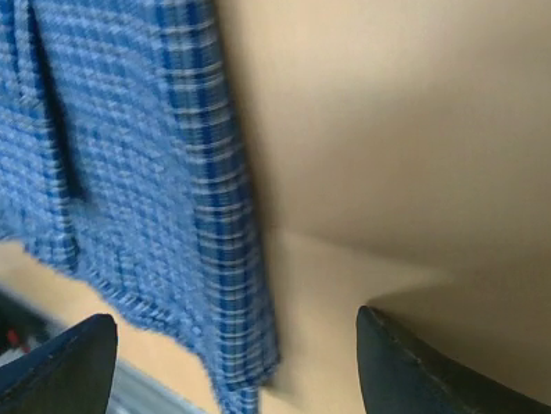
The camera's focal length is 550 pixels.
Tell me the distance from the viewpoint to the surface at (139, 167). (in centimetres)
approximately 16.2 cm

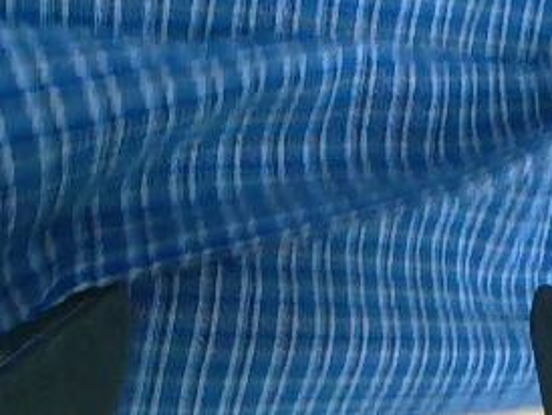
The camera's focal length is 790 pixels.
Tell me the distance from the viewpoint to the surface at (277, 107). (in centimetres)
approximately 16.1 cm

